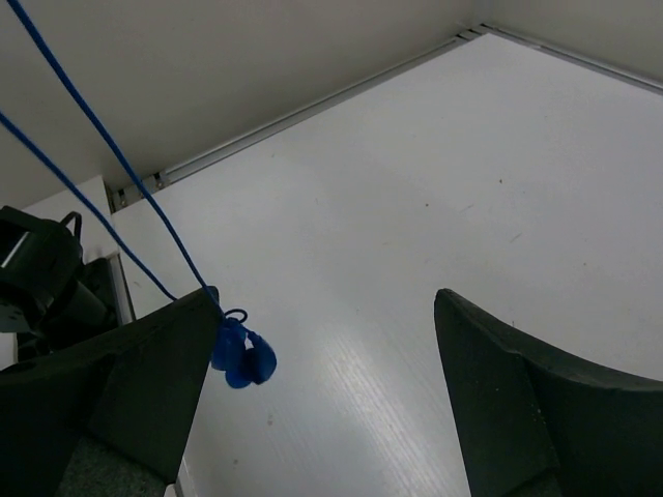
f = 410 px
Of point (454, 281) and point (198, 119), which is a longer way from the camera?
[A] point (198, 119)
[B] point (454, 281)
Answer: [A]
Of point (471, 432) and point (102, 95), which is a longer way from the camera?
[A] point (471, 432)
[B] point (102, 95)
Answer: [B]
Of point (610, 69) and point (549, 430), which is a longer way from the camera?
[A] point (610, 69)
[B] point (549, 430)
Answer: [A]
Find the depth of point (82, 132).
[A] 58 centimeters
[B] 36 centimeters
Answer: [A]
how far is it point (102, 95) to point (198, 119)
[A] 14 centimeters
[B] 21 centimeters
Answer: [A]
